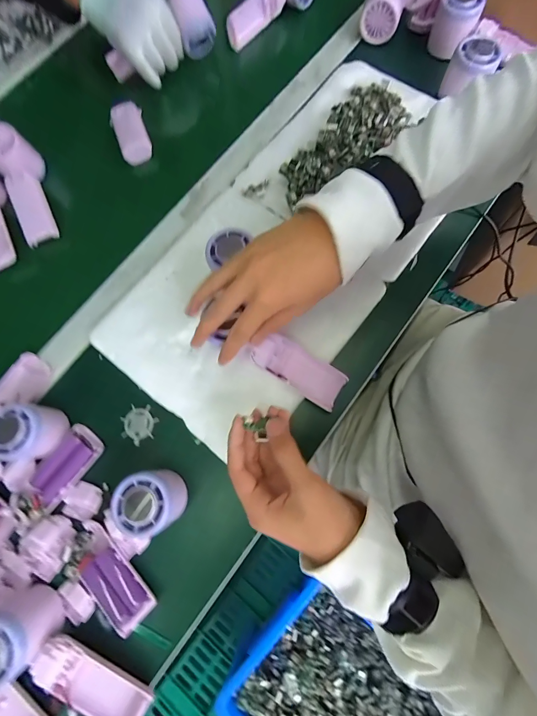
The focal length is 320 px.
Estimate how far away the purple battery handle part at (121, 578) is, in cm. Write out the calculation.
Endpoints: (98, 535), (151, 610)
Actual size ≈ 9.1 cm
Apparent size = √((151 - 98)² + (610 - 535)²) = 92 px
Distance = focal length · actual size / apparent size = 320 · 9.1 / 92 = 31.7 cm
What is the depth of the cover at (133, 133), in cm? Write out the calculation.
Endpoints: (121, 102), (140, 165)
Actual size ≈ 9.4 cm
Apparent size = √((140 - 121)² + (165 - 102)²) = 66 px
Distance = focal length · actual size / apparent size = 320 · 9.4 / 66 = 45.6 cm
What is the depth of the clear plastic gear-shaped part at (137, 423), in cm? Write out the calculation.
Endpoints: (138, 407), (138, 446)
Actual size ≈ 4.5 cm
Apparent size = 446 - 407 = 39 px
Distance = focal length · actual size / apparent size = 320 · 4.5 / 39 = 36.9 cm
